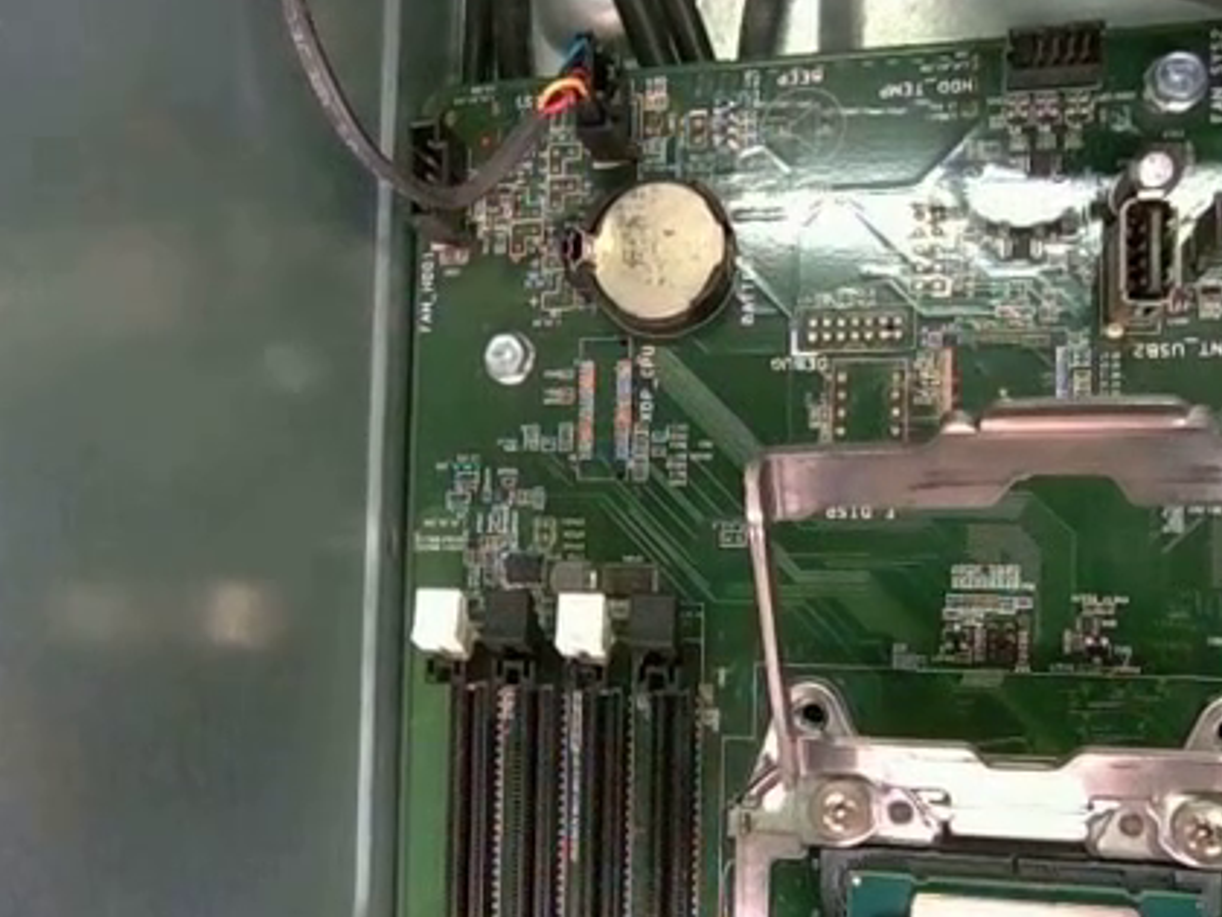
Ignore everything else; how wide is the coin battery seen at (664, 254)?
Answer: roughly 2.5 centimeters
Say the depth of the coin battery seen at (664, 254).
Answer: roughly 16.5 centimeters
